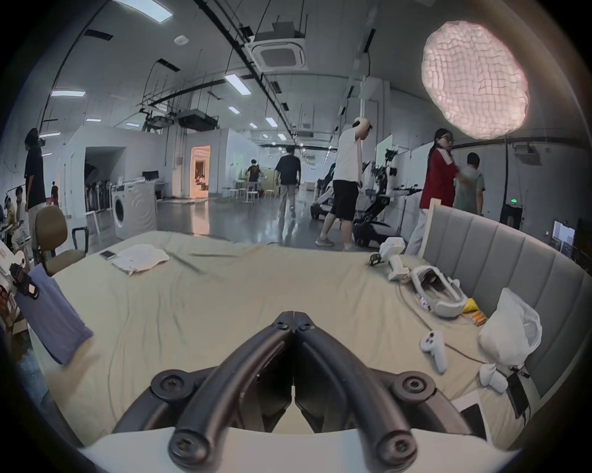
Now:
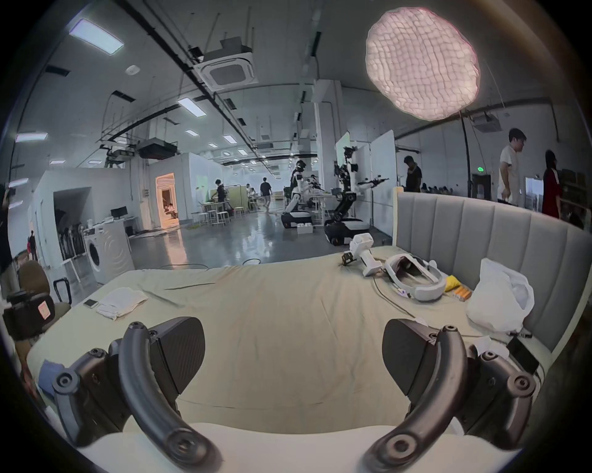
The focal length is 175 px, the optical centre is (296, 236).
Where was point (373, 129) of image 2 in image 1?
[416, 137]
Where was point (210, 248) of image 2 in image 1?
[235, 224]
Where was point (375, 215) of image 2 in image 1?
[404, 224]
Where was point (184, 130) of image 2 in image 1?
[227, 106]
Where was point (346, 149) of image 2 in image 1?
[387, 151]
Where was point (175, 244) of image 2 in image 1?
[201, 215]
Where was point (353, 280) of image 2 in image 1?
[378, 281]
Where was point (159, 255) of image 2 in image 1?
[183, 222]
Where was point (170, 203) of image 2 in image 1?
[202, 175]
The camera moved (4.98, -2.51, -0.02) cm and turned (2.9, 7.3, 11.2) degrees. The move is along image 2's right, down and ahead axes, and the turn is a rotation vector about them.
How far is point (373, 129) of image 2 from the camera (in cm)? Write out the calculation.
Match in image 1: (416, 137)
Lens distortion: too large to triangulate
Depth by eye: about 562.3 cm
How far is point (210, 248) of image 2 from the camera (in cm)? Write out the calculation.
Match in image 1: (235, 224)
Lens distortion: too large to triangulate
Depth by eye: about 300.2 cm
